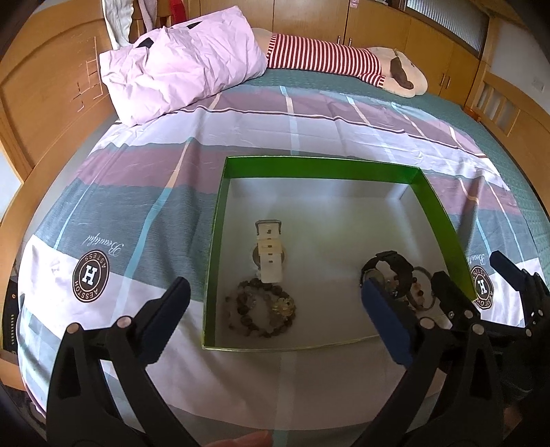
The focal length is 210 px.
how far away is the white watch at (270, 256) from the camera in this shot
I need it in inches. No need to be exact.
7
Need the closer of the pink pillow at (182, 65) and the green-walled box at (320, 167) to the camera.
green-walled box
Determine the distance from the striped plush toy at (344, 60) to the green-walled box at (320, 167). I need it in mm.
813
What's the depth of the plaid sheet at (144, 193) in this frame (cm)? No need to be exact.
30
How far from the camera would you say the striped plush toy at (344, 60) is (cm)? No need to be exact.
70
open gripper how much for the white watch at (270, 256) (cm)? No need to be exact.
2
